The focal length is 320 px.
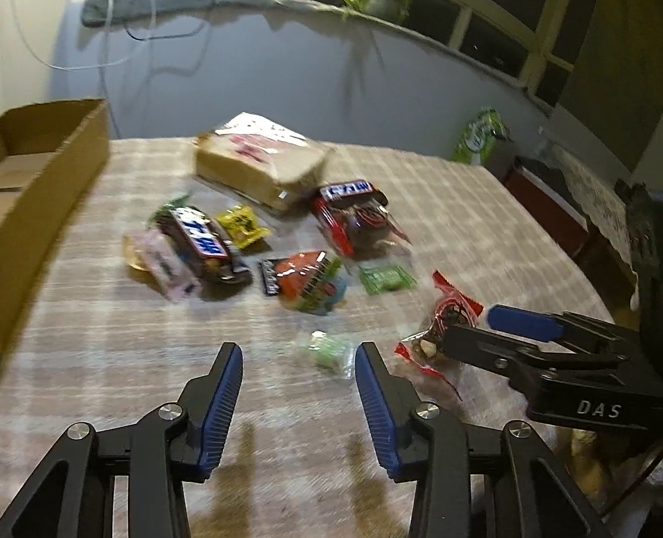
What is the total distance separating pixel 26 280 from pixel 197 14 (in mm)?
652

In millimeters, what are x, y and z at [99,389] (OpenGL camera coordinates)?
(-117, -63, -124)

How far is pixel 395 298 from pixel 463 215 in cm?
19.4

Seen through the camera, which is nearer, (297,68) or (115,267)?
(115,267)

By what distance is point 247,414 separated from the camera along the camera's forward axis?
146 millimetres

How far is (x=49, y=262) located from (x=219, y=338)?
0.470 feet

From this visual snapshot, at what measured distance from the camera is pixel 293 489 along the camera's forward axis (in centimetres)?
12.5

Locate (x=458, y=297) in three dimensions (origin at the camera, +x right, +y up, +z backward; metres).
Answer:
(0.088, -0.020, -0.208)

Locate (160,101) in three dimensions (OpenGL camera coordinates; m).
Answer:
(-0.387, 0.394, -0.593)

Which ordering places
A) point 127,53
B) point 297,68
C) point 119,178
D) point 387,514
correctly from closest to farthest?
point 387,514, point 119,178, point 127,53, point 297,68

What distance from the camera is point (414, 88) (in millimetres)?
768

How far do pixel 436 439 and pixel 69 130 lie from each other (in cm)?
39.5

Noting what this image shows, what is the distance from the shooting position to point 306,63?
2.114 ft

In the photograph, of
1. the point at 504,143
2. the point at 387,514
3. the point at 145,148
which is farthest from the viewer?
the point at 504,143

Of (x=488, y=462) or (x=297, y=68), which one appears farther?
(x=297, y=68)

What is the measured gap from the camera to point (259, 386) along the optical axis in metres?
0.158

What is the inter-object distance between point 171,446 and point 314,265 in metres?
0.147

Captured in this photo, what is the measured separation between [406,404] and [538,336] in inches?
6.44

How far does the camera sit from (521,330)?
199 mm

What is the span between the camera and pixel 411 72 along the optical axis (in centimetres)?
73.2

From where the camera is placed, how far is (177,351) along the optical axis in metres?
0.156

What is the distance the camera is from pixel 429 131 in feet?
2.917

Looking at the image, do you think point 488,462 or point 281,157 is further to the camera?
point 281,157
